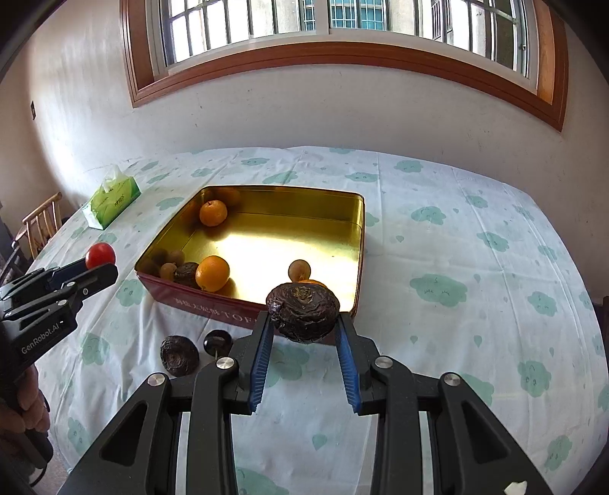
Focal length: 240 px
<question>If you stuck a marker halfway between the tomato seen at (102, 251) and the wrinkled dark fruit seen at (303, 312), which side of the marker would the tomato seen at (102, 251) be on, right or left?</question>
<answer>Left</answer>
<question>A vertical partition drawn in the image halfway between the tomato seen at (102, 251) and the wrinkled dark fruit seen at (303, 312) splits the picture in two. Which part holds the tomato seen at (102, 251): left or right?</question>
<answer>Left</answer>
